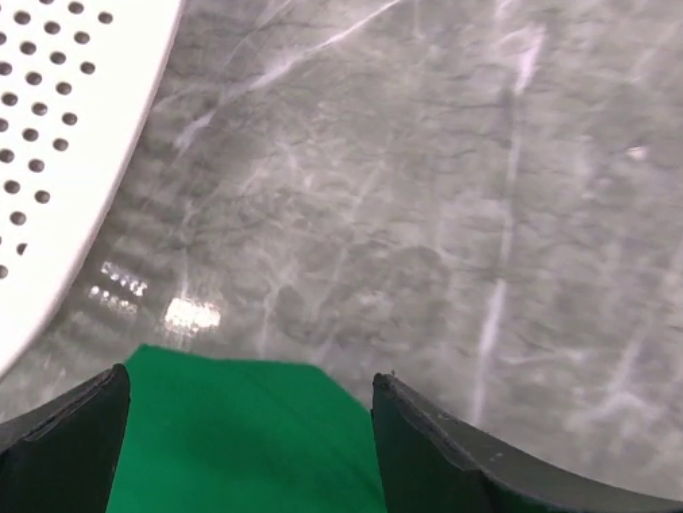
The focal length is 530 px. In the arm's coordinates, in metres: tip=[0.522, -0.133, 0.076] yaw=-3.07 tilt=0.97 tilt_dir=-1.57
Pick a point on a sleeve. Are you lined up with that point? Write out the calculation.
Sleeve: at (244, 506)
Where the gripper would land, going straight down: (239, 377)
Offset right in the image ≈ 0.003 m
Offset up in the image ≈ -0.050 m
Image right, in the arm's axes = (cos(yaw), sin(yaw)) = (cos(-3.07), sin(-3.07)) = (-0.997, -0.072)
Image up, in the arm's axes = (-sin(yaw), cos(yaw)) = (0.072, -0.997)
Move = offset right × image right + offset up × image up = 0.003 × (-0.997, -0.072) + (-0.050) × (0.072, -0.997) = (-0.007, 0.050) m
New position = tip + move = (0.522, -0.133) + (-0.007, 0.050) = (0.515, -0.083) m
Distance to move = √((-0.007)² + 0.050²) = 0.050 m
Lined up (within 0.02 m)? 0.050 ≥ 0.02, so no
